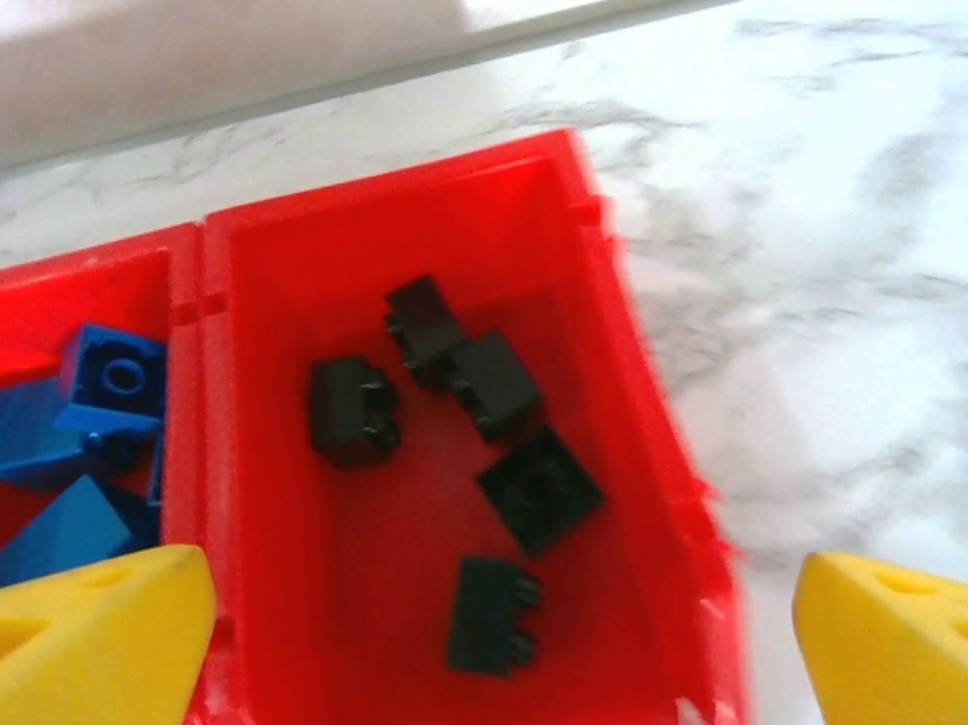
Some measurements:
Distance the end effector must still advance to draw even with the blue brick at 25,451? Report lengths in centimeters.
about 11.5 centimeters
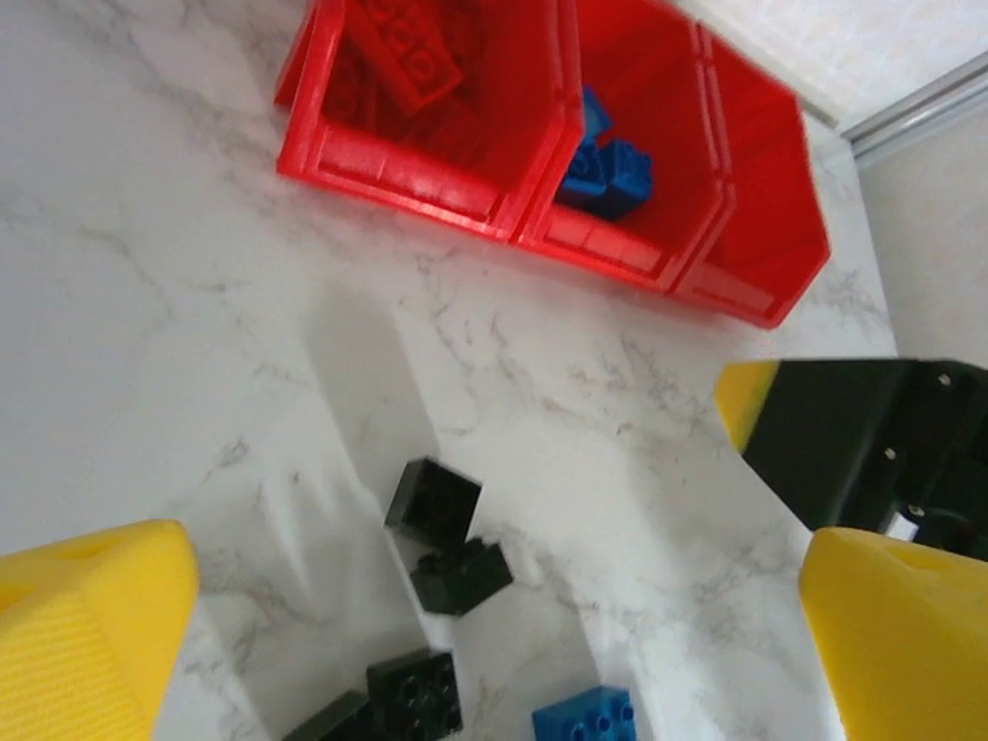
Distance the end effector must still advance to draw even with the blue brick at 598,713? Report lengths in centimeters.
about 9.6 centimeters
